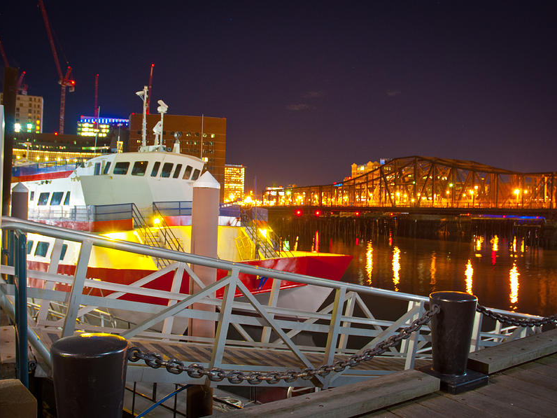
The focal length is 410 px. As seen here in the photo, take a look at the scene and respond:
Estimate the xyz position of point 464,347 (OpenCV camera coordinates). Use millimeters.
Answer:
(1598, 1194, 3576)

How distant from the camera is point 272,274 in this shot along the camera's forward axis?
412 centimetres

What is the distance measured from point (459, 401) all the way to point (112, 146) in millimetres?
26044

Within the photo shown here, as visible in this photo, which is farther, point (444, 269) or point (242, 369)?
point (444, 269)

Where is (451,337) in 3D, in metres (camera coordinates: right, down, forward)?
(1.48, 1.10, 3.54)

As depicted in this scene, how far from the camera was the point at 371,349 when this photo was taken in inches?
142

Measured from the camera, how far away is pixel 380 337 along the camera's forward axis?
562cm

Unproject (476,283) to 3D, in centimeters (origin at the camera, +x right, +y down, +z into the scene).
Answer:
(1309, 497, 2755)

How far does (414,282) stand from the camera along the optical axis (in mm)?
27981

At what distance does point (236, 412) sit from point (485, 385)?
2306 millimetres

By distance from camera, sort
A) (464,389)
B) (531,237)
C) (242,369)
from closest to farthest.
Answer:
1. (464,389)
2. (242,369)
3. (531,237)

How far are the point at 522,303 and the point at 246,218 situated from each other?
17.4 meters

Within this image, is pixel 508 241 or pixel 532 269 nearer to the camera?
pixel 532 269

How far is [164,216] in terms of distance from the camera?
12577 mm

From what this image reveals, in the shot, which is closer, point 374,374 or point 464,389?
point 464,389

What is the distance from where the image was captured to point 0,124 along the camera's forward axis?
7.23 feet

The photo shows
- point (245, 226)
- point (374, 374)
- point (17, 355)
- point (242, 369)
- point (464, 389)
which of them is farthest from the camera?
point (245, 226)

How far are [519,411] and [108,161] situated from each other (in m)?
14.4

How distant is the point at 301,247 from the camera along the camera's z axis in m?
51.4

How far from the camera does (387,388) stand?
10.6 ft

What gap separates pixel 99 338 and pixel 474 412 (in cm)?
275

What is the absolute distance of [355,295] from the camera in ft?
19.7

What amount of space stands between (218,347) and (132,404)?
458 centimetres
